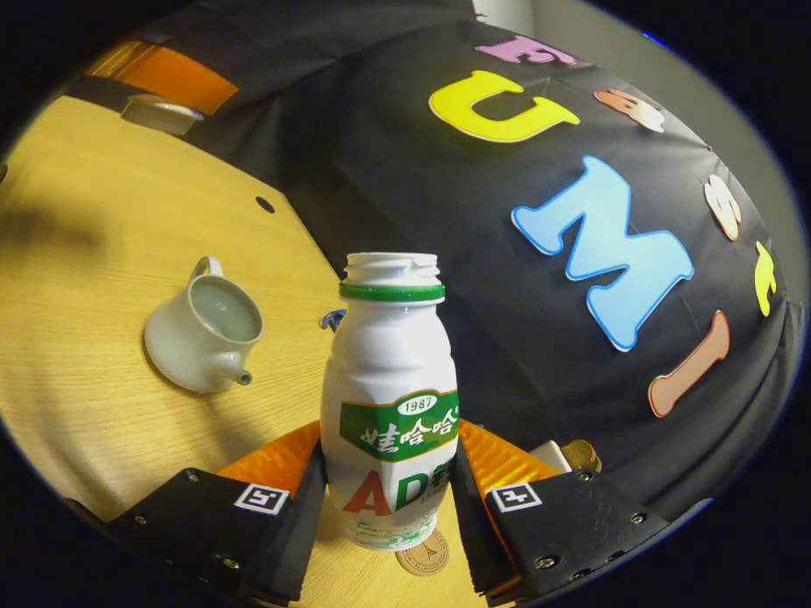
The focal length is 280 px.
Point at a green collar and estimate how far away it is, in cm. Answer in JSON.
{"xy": [392, 293], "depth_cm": 8.3}
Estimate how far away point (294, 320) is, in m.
0.393
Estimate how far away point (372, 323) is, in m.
0.087
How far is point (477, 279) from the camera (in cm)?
49.0
